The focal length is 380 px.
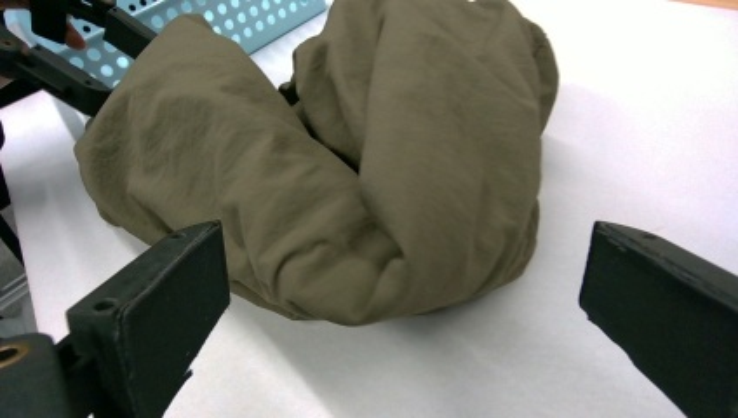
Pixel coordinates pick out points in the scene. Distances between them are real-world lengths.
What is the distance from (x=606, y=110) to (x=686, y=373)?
223 millimetres

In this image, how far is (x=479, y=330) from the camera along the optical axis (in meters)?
0.173

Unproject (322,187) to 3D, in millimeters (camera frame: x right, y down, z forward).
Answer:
(-18, -8, 146)

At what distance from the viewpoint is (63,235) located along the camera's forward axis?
28.0cm

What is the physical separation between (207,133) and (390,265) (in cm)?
9.9

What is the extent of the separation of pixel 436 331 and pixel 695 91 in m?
0.230

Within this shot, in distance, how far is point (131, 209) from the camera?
0.661ft

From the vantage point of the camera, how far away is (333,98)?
0.589 feet

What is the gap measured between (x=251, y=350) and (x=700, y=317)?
0.179 m

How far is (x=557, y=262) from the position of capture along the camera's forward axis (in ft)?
0.610

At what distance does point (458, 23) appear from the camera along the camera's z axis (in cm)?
17.4

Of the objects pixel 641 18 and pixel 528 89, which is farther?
pixel 641 18

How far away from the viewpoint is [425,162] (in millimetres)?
135

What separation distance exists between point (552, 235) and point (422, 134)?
10.4 centimetres

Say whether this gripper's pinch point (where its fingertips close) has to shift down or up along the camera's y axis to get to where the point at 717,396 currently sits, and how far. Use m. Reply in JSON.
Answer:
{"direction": "down", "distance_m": 0.025}

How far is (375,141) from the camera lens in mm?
137

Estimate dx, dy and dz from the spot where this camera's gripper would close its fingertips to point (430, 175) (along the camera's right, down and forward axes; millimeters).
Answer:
(13, -18, 22)

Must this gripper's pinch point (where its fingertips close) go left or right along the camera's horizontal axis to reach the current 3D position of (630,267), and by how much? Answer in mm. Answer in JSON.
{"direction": "right", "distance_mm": 45}

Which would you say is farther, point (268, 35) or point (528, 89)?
point (268, 35)

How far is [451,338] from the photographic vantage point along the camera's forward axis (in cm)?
17.3

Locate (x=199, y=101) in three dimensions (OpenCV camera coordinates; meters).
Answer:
(-0.074, -0.047, 0.165)

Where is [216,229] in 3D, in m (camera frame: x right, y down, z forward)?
(-0.035, 0.005, 0.087)

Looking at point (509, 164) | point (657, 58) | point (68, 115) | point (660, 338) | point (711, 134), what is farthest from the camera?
point (68, 115)

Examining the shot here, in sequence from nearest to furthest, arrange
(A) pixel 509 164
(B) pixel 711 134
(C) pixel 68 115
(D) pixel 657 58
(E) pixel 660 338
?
(E) pixel 660 338 → (A) pixel 509 164 → (B) pixel 711 134 → (D) pixel 657 58 → (C) pixel 68 115

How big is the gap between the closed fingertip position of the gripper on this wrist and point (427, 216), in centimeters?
2.1

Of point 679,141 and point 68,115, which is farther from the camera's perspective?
point 68,115

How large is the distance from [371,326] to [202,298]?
0.117 metres
